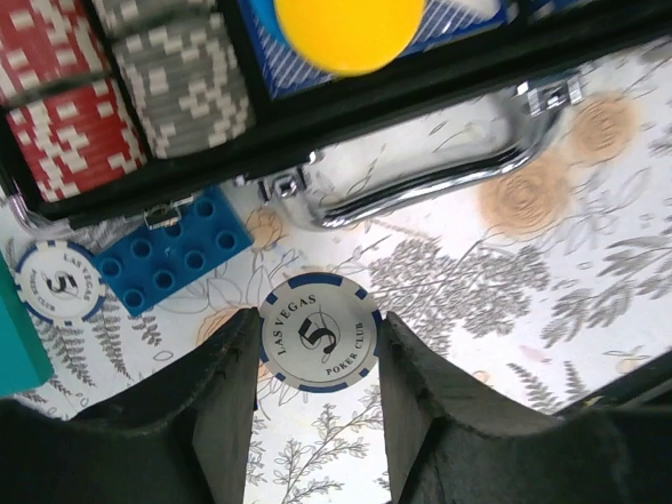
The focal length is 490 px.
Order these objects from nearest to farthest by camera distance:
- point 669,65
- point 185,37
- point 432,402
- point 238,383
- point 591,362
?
point 432,402 → point 238,383 → point 185,37 → point 669,65 → point 591,362

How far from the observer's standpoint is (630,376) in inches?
9.63

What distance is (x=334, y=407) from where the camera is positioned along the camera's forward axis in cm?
23.9

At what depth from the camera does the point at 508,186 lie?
21.9 cm

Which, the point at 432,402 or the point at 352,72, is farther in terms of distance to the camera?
the point at 352,72

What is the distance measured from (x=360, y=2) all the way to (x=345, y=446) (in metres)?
0.20

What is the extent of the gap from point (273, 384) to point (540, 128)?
16.2 cm

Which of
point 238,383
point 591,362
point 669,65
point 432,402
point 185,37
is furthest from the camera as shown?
point 591,362

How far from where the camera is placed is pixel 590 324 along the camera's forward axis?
236 mm

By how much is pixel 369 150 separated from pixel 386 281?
0.06 m

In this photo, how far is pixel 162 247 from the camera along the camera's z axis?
205 millimetres

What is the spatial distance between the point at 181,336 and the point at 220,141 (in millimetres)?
105

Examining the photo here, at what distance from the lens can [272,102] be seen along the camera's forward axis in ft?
0.58

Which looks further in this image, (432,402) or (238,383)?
(238,383)

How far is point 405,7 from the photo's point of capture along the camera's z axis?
0.533ft

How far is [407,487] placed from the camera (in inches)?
3.43

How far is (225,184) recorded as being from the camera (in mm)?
212

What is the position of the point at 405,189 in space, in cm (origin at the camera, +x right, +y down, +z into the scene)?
(2.9, -2.6, 20.7)

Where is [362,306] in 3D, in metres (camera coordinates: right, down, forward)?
(0.008, 0.016, 0.148)

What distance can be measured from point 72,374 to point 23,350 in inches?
1.02

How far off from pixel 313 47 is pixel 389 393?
11.4cm

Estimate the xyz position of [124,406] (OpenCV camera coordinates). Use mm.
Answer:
(-33, 24, 75)

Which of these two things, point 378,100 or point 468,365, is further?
point 468,365
